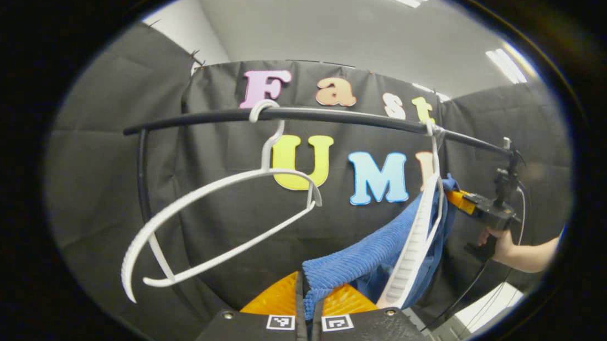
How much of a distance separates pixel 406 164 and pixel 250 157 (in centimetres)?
89.5

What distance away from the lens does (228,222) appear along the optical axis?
29.25 inches

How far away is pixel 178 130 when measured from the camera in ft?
2.48

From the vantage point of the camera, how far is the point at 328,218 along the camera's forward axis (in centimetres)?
82.6

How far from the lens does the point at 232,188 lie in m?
0.78

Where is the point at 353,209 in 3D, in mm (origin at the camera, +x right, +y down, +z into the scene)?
(254, 222, 853)

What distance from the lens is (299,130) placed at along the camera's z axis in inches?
36.36

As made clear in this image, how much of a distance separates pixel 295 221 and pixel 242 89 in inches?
34.78

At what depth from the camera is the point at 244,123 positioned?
872 mm

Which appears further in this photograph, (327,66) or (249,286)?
(327,66)

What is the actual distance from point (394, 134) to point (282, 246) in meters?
0.96

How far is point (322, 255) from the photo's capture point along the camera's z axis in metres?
0.77

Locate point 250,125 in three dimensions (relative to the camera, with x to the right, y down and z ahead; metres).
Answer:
(-0.281, -0.276, 0.882)

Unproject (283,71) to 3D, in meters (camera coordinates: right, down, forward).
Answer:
(-0.127, -0.711, 0.939)

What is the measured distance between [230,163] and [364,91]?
3.092ft

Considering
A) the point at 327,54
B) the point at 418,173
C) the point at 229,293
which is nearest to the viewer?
the point at 229,293

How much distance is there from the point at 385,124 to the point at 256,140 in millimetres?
772

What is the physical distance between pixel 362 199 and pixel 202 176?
81.6 centimetres

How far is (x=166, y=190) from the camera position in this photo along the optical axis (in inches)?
25.77

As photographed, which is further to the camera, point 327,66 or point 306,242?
point 327,66

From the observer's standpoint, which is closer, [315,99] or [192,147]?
[192,147]

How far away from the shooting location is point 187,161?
75.1cm

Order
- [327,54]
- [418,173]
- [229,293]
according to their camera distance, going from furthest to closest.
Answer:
[327,54]
[418,173]
[229,293]
